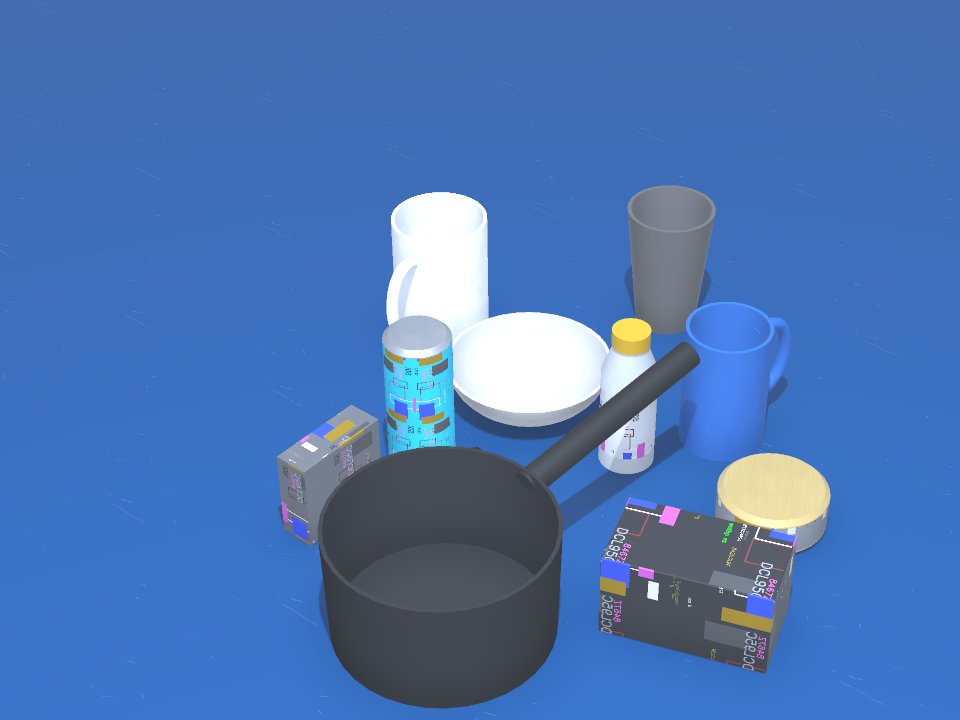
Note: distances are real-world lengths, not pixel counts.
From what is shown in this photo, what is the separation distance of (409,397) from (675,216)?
34.1 cm

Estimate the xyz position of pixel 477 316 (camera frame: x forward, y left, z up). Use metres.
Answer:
(1.566, 0.002, 0.037)

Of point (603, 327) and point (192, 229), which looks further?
point (192, 229)

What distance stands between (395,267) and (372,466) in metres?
0.28

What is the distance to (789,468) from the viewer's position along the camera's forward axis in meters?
1.39

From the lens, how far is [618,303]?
1.63m

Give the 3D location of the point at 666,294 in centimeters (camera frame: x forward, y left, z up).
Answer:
(156.0, -16.0, 5.6)

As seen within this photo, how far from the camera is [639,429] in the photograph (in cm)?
141.8

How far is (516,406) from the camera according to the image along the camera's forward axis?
150.8 centimetres

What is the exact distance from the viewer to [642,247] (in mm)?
1539

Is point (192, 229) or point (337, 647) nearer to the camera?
point (337, 647)

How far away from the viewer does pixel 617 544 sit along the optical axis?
1.27 metres

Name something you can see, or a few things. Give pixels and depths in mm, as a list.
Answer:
- box (324, 467): 1355 mm
- can (418, 383): 1368 mm

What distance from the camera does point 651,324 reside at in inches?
62.56

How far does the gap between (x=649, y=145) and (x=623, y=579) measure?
27.29 inches

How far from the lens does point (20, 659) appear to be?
1293mm

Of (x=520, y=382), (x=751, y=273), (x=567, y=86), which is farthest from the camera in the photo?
(x=567, y=86)

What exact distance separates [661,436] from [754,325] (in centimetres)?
12.0
